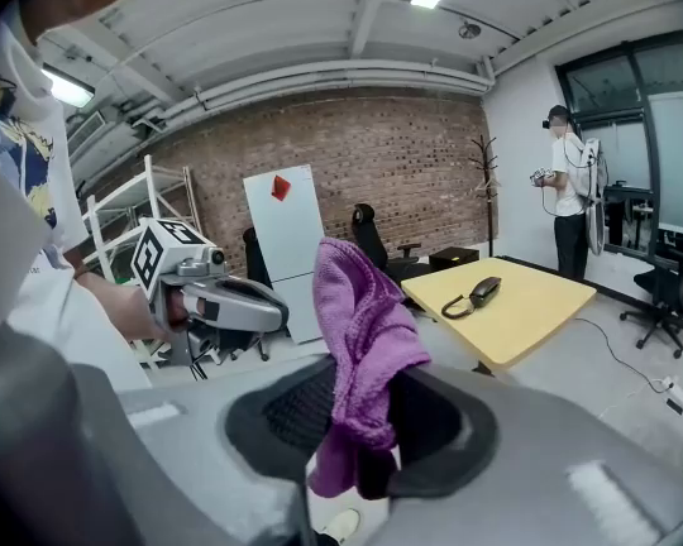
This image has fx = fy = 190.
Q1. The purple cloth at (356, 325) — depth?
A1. 0.09m.

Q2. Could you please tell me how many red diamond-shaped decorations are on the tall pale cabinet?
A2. Just one.

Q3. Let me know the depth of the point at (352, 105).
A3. 1.72m.

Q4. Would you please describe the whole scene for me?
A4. In the foreground, a grey gripper with dark pads is holding a purple cloth, and another gripper with black and white markers is on the left beside a person in a white top. Behind them are a yellow-topped table with a dark object on it, a pale refrigerator-like cabinet, office chairs and white shelving along a brick wall. On the right, another person in a white shirt and dark trousers stands near a large window.

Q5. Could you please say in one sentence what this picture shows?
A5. A gripper holds a piece of purple cloth in a room with a brick wall, a yellow-topped table and a couple of people.

